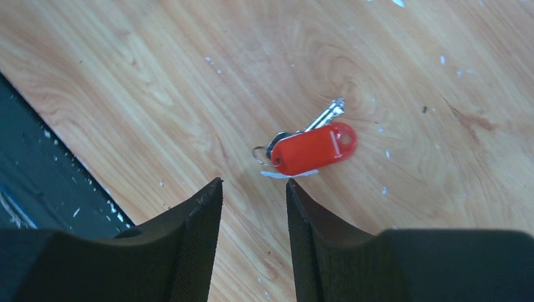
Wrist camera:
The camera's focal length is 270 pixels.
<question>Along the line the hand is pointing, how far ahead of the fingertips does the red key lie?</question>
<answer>16 mm.</answer>
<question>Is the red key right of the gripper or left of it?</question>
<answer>Right.</answer>
